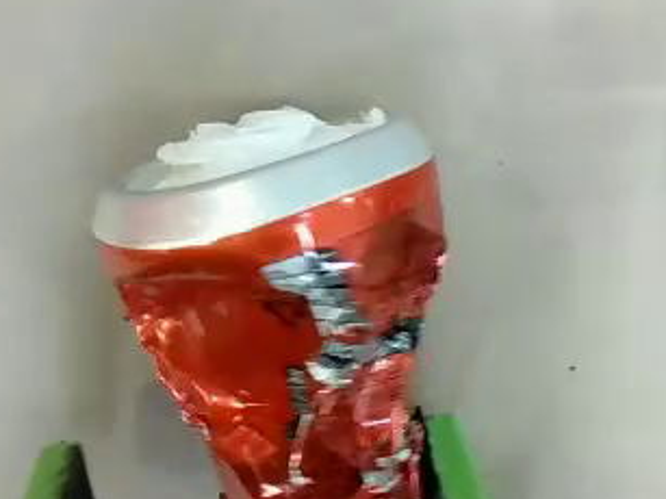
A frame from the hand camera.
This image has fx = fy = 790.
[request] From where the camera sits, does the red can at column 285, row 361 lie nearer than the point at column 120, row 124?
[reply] Yes
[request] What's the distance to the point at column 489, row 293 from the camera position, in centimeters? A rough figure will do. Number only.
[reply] 15
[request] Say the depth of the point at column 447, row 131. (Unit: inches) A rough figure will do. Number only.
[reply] 5
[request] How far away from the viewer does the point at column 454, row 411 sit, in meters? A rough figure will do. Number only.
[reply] 0.16
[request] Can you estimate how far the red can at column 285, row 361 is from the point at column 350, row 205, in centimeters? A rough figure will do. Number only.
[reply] 2
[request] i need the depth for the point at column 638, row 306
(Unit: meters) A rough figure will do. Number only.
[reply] 0.15
